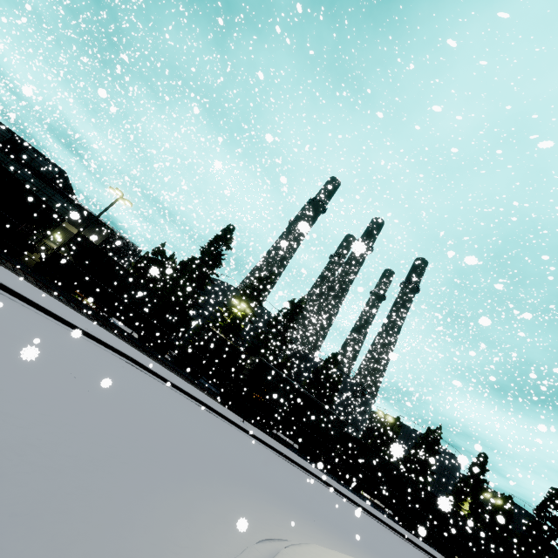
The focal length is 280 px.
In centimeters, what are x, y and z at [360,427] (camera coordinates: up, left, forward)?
(-2509, -1376, 4709)

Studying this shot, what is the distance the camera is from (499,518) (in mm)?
6695

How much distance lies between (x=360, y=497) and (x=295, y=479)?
18.9 m

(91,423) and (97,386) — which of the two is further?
(97,386)

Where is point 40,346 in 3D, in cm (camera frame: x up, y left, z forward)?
(-161, 570, 666)

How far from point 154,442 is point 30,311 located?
7.49 m

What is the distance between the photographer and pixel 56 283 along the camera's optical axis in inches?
827

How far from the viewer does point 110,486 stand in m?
3.32

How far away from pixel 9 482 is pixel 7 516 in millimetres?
409

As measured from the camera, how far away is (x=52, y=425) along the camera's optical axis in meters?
3.75

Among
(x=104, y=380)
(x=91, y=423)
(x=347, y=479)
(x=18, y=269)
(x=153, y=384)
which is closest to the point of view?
(x=104, y=380)

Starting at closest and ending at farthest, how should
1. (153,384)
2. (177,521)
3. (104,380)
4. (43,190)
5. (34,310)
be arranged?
(177,521) → (104,380) → (34,310) → (153,384) → (43,190)

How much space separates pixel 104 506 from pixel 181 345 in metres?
33.5

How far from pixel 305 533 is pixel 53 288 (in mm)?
18811

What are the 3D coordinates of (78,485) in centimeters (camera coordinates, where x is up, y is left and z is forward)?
(-219, 214, 297)

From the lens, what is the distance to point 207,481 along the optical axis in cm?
557

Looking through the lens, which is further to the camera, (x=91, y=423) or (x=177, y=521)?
(x=91, y=423)

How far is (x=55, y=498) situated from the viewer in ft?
8.55

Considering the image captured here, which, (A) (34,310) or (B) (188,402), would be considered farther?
(B) (188,402)

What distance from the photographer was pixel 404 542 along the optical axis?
18.3 m

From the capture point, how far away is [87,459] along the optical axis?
11.6 ft

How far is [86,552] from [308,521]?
7544 mm

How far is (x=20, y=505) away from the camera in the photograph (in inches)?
90.4
